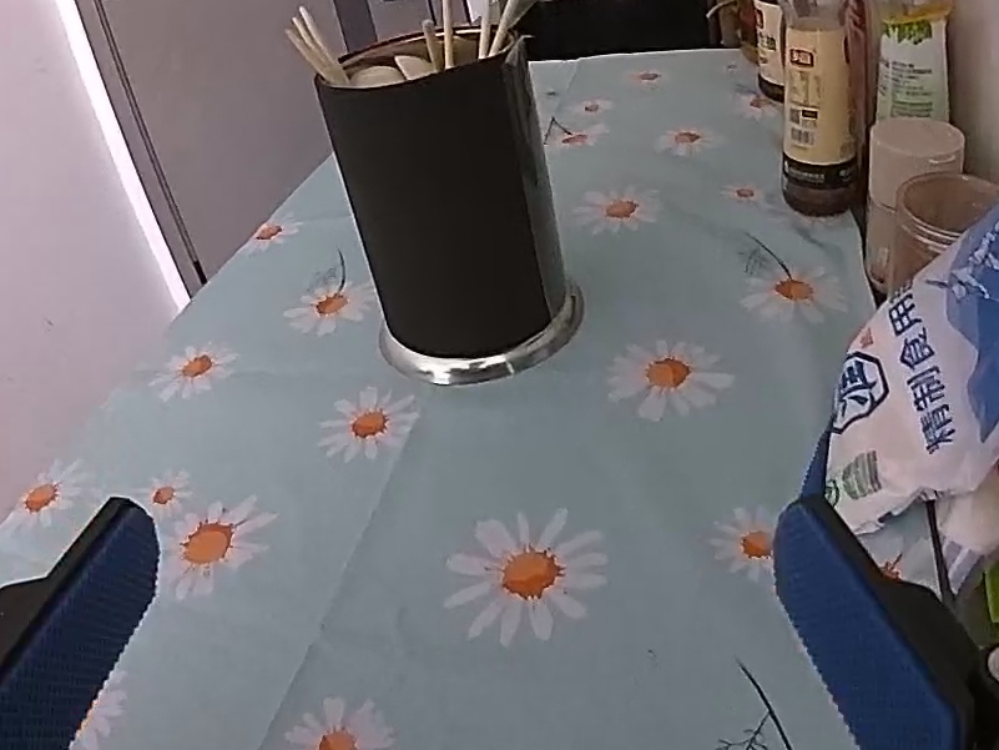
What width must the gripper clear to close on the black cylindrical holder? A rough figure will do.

99mm

